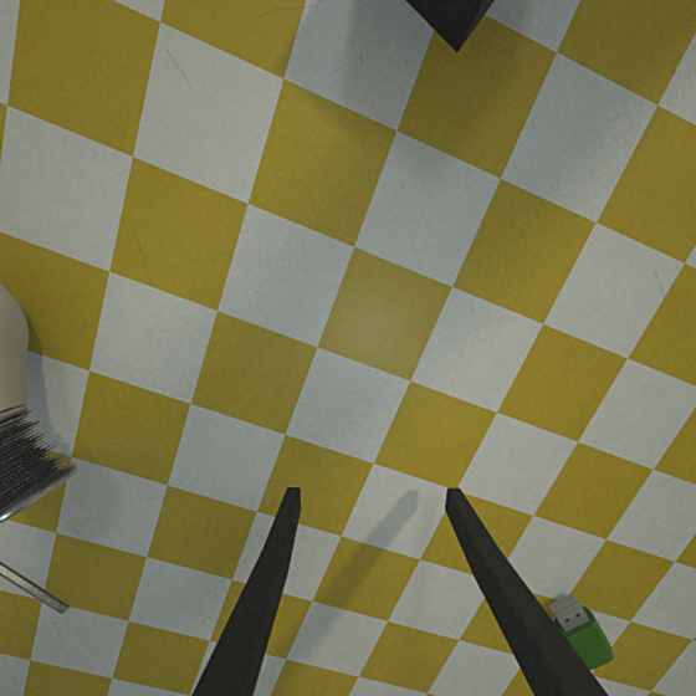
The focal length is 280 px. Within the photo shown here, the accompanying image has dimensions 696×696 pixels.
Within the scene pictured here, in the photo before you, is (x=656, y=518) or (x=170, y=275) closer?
(x=170, y=275)

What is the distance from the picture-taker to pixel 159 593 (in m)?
0.12

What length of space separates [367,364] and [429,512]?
0.07m

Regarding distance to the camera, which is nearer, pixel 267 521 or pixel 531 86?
pixel 531 86

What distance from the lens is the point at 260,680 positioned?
0.449ft

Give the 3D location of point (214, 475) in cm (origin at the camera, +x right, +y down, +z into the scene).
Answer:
(-5.4, 5.1, 11.2)

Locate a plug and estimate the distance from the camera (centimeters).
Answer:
(582, 631), 12.4 centimeters

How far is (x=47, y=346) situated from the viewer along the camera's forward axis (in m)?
0.10

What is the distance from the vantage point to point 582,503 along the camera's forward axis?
0.12 m

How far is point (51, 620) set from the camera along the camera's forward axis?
12.6 cm

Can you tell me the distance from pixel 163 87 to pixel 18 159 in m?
0.05

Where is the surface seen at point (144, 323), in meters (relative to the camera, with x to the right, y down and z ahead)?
(-0.072, -0.009, 0.099)

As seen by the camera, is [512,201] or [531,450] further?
[531,450]

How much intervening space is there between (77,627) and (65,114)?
0.21m

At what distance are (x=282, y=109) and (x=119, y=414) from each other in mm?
121

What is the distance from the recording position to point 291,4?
0.08 metres

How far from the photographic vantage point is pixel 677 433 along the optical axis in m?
0.11

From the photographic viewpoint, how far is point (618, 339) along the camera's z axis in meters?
0.10
